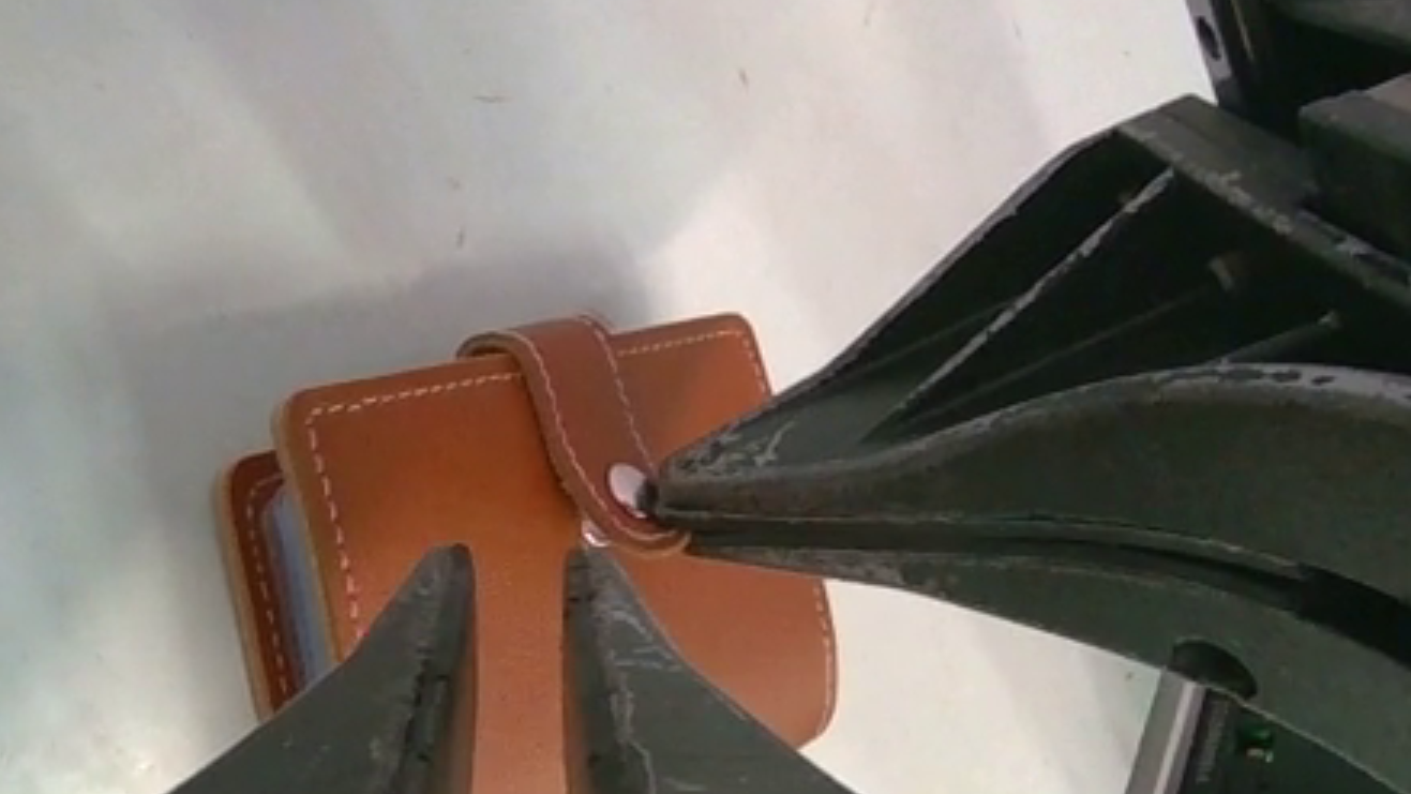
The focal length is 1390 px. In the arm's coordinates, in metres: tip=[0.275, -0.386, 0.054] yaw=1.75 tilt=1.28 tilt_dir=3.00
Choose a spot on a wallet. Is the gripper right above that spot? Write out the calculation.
Wallet: at (490, 451)
Spot straight below the gripper: (283, 607)
Gap right in the image ~ 0.020 m
Gap up in the image ~ 0.021 m
Image right, in the arm's axes = (cos(yaw), sin(yaw)) = (cos(1.75), sin(1.75)) = (-0.178, 0.984)
Image up, in the arm's axes = (-sin(yaw), cos(yaw)) = (-0.984, -0.178)
Move = gap right * image right + gap up * image up = 0.020 * (-0.178, 0.984) + 0.021 * (-0.984, -0.178) = (-0.024, 0.016) m
New position = tip + move = (0.275, -0.386) + (-0.024, 0.016) = (0.251, -0.370) m
Length of the move = sqrt((-0.024)**2 + 0.016**2) = 0.029 m
Lined up (within 0.02 m)? 0.029 >= 0.02, so no
